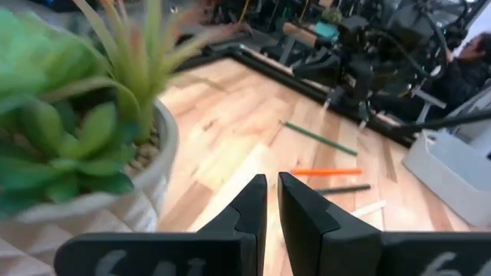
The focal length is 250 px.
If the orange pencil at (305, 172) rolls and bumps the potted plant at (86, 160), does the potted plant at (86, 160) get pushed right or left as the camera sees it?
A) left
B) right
A

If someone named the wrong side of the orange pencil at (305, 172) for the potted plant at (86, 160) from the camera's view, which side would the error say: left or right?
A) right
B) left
A

